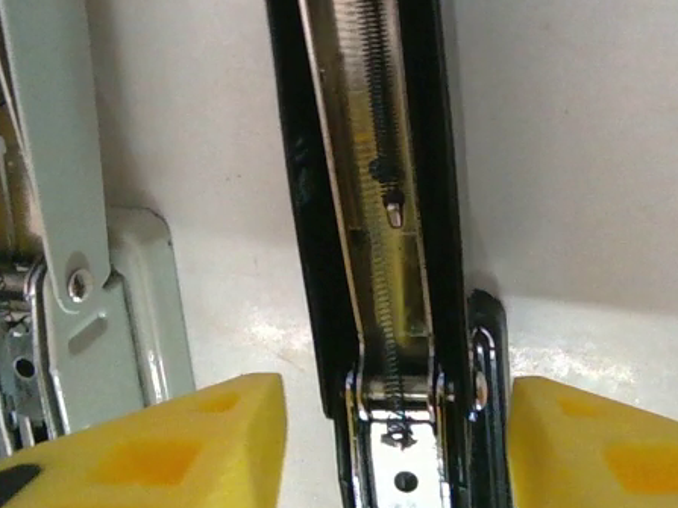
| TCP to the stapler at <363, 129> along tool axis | 0.010 m |
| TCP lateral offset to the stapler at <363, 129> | 0.005 m to the left |
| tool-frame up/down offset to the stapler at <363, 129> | 0.042 m up |
